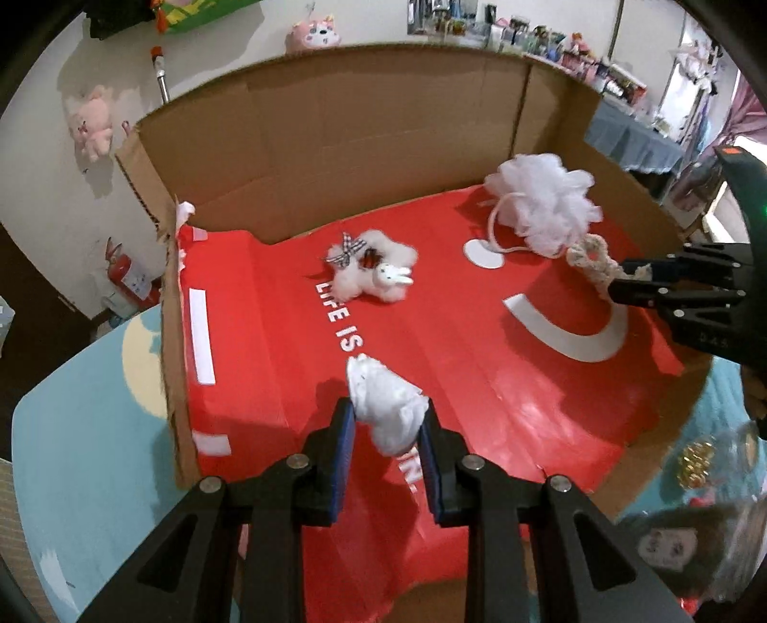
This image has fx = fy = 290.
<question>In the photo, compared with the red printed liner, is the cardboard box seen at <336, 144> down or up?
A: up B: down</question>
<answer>A</answer>
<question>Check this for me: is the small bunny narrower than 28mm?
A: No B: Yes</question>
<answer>A</answer>
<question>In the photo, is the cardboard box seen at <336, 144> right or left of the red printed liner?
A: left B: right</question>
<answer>A</answer>
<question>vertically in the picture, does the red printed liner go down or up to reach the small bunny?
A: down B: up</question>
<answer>B</answer>
